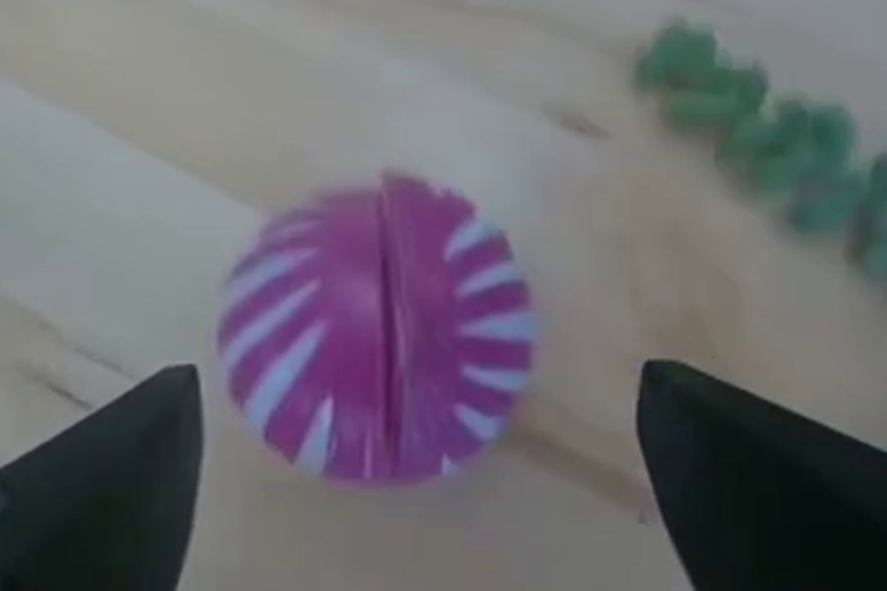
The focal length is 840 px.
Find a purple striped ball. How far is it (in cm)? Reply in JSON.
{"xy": [377, 318], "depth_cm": 12.8}
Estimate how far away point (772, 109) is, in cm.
16.5
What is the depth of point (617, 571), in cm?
16.2
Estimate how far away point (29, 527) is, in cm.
6.4
